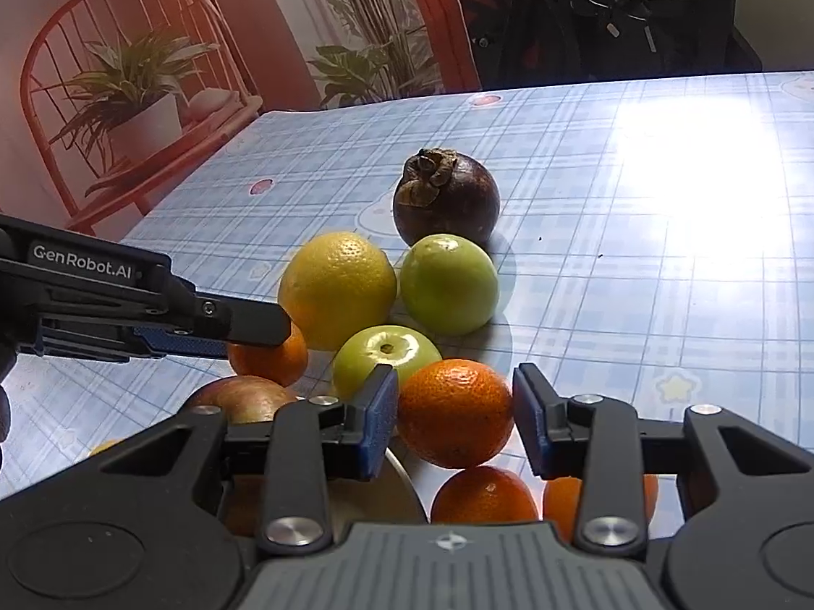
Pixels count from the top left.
Query: What's the green apple seen at x=448, y=283's width?
A: 84 mm
B: 45 mm
C: 157 mm
D: 24 mm
Result: B
